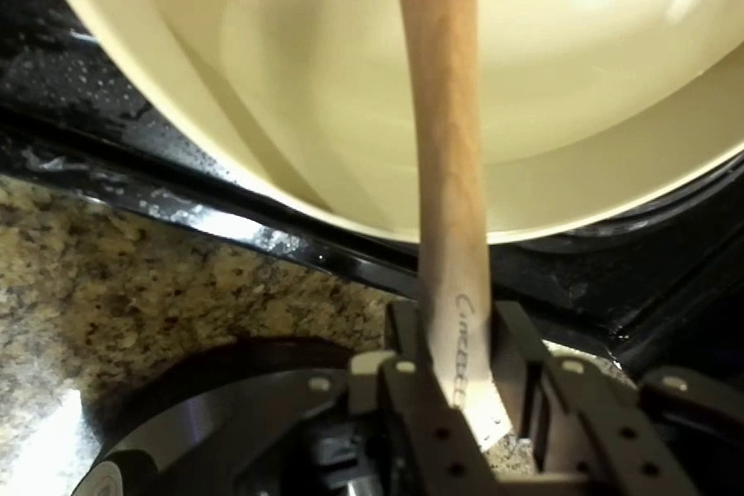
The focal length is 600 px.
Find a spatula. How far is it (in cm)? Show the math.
Location: (450, 160)
Edges: (420, 219), (485, 215)
Size in pixels = sqrt((485 - 420)**2 + (219 - 215)**2) = 65 px
Physical size ~ 1.7 cm
Depth = focal length * physical size / size in pixels = 600 * 1.7 / 65 = 15.7 cm
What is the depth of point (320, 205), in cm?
17.3
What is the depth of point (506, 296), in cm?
35.1
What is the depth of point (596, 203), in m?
0.217
